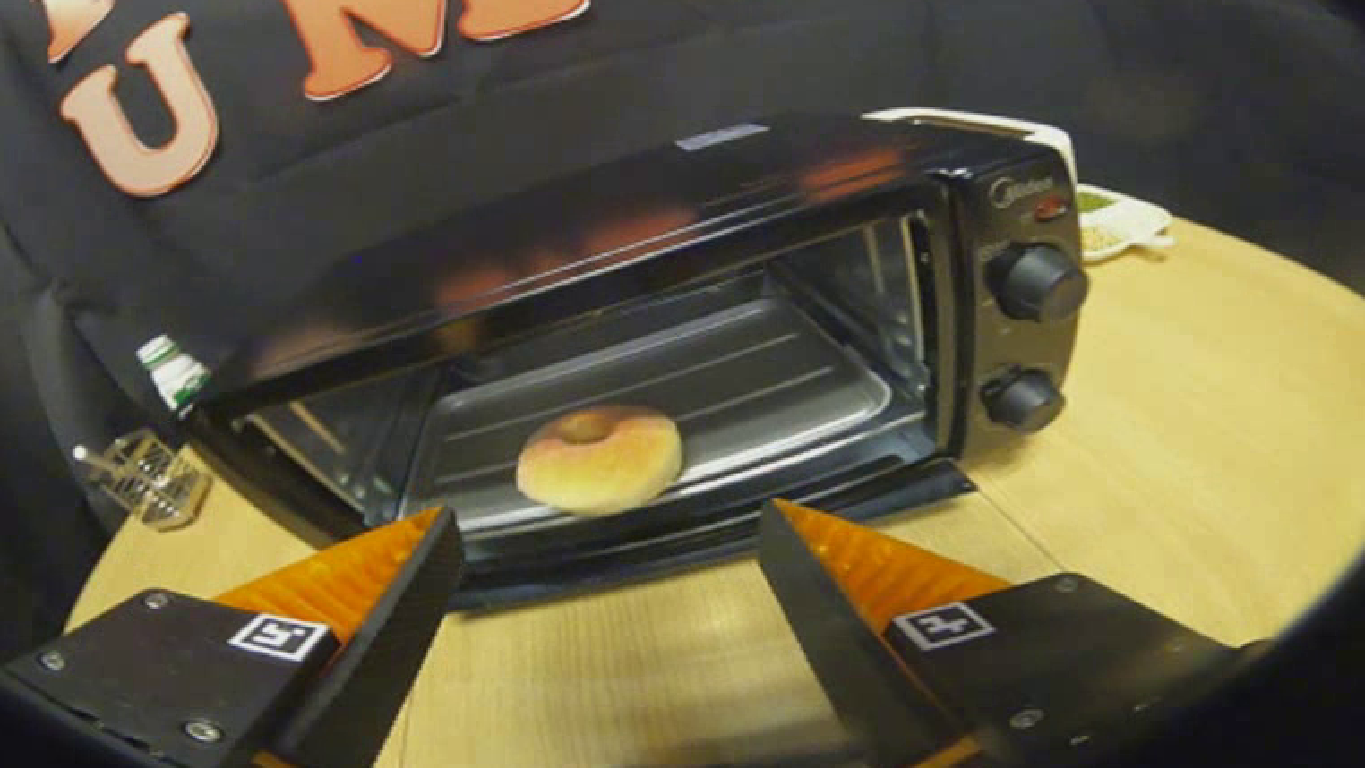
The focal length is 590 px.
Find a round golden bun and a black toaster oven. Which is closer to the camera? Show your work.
Round golden bun: pixel (602, 455), depth ≈ 22.2 cm
Black toaster oven: pixel (794, 280), depth ≈ 34.9 cm
Compare the depths: 22.2 < 34.9
Closer to the camera: round golden bun
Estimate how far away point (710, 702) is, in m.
0.19
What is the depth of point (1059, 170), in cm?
17.2
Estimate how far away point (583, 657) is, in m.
0.23
